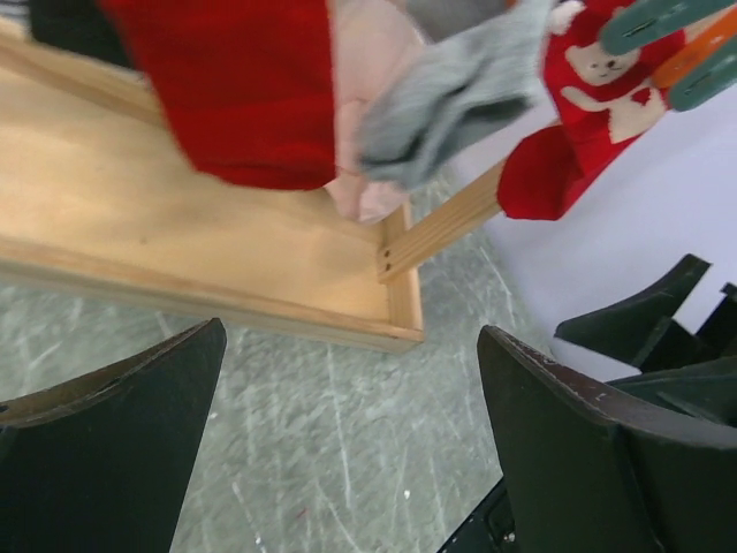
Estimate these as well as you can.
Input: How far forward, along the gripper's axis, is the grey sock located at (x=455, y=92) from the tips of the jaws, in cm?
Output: 4.6 cm
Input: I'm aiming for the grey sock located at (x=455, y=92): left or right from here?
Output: Right
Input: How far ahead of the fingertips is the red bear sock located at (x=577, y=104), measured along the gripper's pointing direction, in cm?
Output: 19.9 cm
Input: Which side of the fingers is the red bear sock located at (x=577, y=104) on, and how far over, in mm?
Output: 143 mm right
